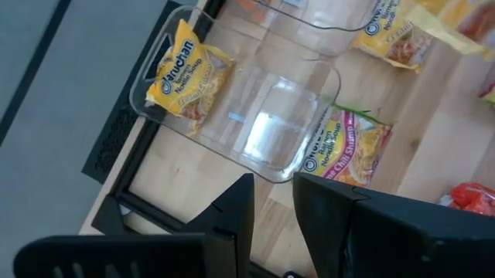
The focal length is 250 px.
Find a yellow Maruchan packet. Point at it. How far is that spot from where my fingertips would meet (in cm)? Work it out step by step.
Where the fingertips would meet: at (272, 185), depth ≈ 11.0 cm
Yellow Maruchan packet: at (195, 66), depth ≈ 36.5 cm
Ahead = object depth − fingertip depth = 36.5 − 11.0 = 25.5 cm
Right of the fingertips ≈ -9.0 cm
Down from the fingertips ≈ -12.9 cm
Distance = √(ahead² + right² + down²) = √(25.5² + (-9.0)² + (-12.9)²) = 30.0 cm
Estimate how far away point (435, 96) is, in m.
0.39
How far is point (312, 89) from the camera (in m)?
0.42
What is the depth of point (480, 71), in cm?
38.9
